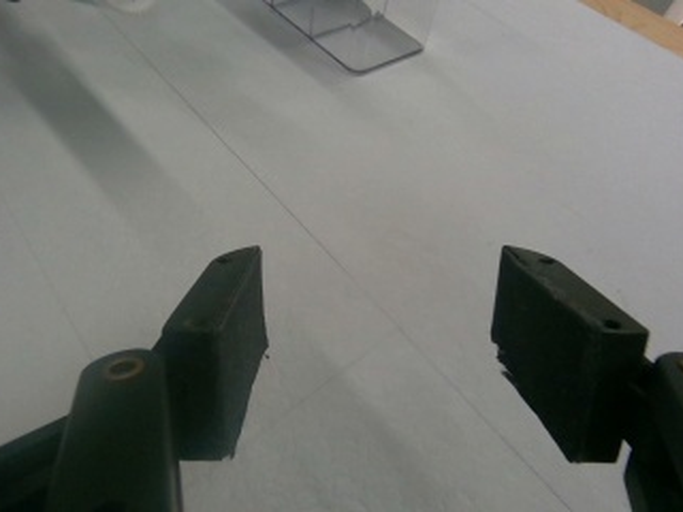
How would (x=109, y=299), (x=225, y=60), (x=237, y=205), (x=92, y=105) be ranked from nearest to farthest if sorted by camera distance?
1. (x=109, y=299)
2. (x=237, y=205)
3. (x=92, y=105)
4. (x=225, y=60)

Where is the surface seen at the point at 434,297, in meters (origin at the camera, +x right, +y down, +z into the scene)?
(0.036, 0.016, 0.182)

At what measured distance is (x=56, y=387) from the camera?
0.482 feet

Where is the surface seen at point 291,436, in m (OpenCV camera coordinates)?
(-0.016, 0.057, 0.147)

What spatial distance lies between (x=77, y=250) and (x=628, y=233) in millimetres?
237

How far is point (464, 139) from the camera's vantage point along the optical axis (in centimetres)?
24.0

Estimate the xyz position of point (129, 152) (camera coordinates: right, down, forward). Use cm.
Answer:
(-9.6, -4.7, 20.8)

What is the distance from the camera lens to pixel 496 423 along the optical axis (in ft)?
0.513

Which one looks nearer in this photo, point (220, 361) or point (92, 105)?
point (220, 361)

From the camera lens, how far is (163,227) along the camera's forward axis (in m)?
0.187

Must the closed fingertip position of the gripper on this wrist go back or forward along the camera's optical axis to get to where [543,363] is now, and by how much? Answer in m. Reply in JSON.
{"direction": "back", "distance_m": 0.029}

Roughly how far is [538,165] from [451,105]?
0.058 meters

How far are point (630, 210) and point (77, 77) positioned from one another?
28.2cm

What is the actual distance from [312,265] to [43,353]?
0.097 m

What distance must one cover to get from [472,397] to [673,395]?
4.13 inches

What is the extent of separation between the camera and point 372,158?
224 mm

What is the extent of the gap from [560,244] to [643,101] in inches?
5.62

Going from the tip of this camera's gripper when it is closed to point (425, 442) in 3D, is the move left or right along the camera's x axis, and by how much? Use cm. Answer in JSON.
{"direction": "right", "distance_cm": 1.9}

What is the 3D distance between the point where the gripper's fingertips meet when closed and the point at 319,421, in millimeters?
63

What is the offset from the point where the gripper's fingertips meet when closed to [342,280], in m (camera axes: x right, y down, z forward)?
(-0.008, 0.003, 0.070)

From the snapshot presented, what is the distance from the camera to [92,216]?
0.186m

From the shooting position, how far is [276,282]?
7.02 inches

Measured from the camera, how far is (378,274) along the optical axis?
0.186m

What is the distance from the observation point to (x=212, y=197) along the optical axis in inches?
7.81

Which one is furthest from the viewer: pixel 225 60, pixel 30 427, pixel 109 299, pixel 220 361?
pixel 225 60

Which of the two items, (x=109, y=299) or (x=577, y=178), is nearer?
(x=109, y=299)
